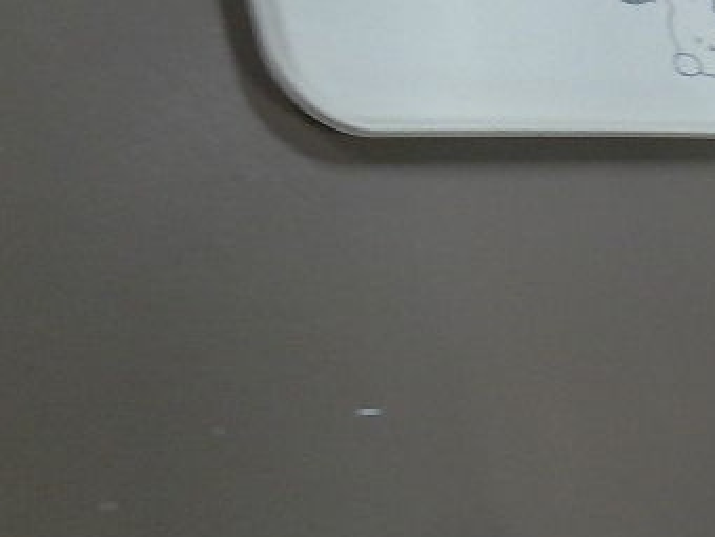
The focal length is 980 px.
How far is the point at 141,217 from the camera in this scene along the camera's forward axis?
300 millimetres

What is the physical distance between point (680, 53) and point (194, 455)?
305 mm

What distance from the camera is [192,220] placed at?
30.7 centimetres

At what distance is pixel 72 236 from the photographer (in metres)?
0.29

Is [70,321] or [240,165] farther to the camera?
[240,165]

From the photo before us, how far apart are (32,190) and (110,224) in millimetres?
23

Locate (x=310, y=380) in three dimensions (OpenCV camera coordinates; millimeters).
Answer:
(-14, 35, 307)

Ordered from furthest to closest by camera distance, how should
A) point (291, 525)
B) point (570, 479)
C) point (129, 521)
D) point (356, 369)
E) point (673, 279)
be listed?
point (673, 279) > point (570, 479) > point (356, 369) > point (291, 525) > point (129, 521)

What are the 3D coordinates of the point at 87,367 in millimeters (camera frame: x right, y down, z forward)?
(-73, 27, 276)

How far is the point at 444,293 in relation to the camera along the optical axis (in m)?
0.34

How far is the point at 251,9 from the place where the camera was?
34.3 centimetres

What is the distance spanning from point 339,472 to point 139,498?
61 mm

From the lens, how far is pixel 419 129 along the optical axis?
0.36m

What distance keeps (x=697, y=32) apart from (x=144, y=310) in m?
0.31

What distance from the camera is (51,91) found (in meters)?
0.30

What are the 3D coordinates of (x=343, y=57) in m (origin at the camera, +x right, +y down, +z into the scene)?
(-0.005, -0.075, 0.352)

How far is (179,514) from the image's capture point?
274 millimetres

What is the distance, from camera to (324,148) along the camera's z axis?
34.0 centimetres

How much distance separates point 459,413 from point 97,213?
0.432 feet

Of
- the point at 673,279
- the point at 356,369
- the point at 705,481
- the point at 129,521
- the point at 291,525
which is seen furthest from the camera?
the point at 673,279

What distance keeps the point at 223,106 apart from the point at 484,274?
0.357 ft

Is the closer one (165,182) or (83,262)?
(83,262)

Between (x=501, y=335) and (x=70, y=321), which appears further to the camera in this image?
(x=501, y=335)
